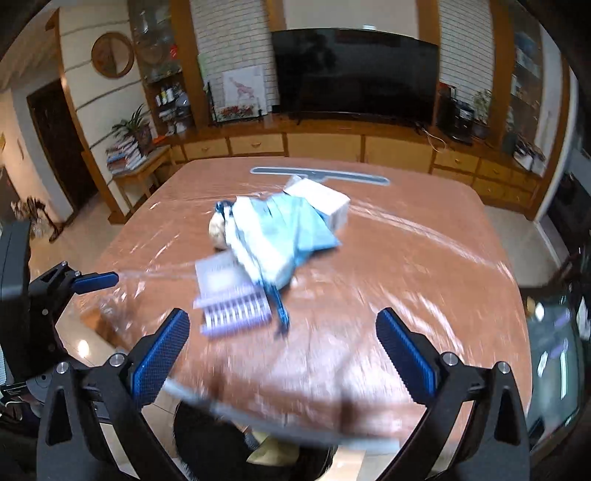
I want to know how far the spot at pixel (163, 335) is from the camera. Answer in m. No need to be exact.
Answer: About 0.08 metres.
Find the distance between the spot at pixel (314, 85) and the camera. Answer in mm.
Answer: That's 1308 millimetres.
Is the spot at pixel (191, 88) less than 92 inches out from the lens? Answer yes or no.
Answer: yes
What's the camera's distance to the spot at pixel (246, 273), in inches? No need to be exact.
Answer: The spot at pixel (246, 273) sits about 9 inches away.
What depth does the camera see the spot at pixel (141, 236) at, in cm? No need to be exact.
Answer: Somewhere near 34 centimetres.
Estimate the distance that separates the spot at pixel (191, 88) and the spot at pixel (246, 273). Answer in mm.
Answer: Best guess: 2066 millimetres.
